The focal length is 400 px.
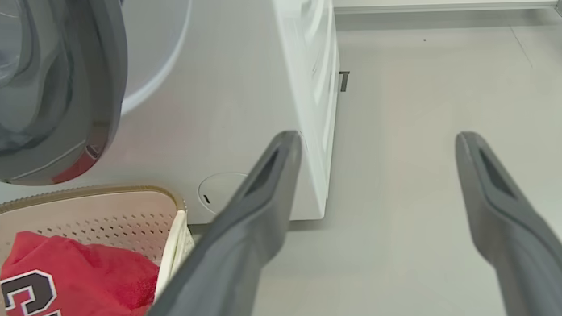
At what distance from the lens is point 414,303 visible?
1.610 ft

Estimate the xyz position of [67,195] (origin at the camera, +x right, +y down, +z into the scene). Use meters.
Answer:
(-0.258, 0.044, 0.541)

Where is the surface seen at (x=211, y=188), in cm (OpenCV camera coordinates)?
(-8.9, 3.7, 54.7)

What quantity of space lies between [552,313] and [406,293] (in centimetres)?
48.5

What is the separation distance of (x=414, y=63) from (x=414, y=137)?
268 millimetres

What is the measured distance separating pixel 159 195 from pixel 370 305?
29.6 cm

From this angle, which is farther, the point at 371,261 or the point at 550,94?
the point at 550,94

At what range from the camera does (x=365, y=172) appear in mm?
670

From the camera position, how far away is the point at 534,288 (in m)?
0.063

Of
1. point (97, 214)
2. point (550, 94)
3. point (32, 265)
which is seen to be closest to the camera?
point (32, 265)

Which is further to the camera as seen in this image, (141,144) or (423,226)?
(423,226)

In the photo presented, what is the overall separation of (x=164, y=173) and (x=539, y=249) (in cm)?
50.5

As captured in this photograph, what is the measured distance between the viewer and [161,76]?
433 mm

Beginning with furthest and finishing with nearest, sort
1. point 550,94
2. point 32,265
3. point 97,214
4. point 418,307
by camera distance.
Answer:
point 550,94, point 97,214, point 418,307, point 32,265

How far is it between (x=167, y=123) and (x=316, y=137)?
6.83 inches

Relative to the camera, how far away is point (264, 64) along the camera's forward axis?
0.400 metres

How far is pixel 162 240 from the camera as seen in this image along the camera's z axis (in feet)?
1.891

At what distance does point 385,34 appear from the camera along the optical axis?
1.011 m

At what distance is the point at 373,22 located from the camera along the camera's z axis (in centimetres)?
106.8

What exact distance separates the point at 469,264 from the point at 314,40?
14.73 inches

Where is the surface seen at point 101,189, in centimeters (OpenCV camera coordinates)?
(-21.7, 3.6, 53.8)

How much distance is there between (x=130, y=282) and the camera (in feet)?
1.572
